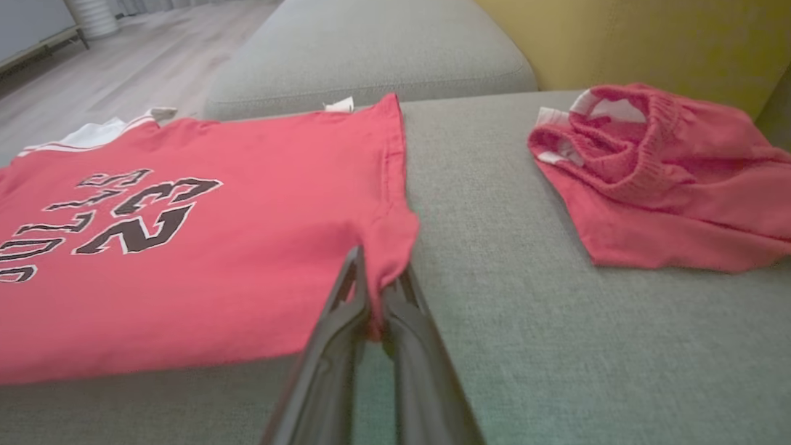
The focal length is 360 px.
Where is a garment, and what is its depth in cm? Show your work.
Pixel: (688, 197)
Edges: (678, 265), (686, 98)
Apparent size = √((686 - 678)² + (265 - 98)²) = 167 px
Physical size ≈ 9.4 cm
Depth = focal length · physical size / apparent size = 360 · 9.4 / 167 = 20.3 cm
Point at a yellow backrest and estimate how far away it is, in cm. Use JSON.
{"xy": [679, 14], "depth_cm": 41.6}
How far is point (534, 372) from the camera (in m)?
0.16
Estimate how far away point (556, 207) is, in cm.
23.3
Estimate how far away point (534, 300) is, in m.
0.18
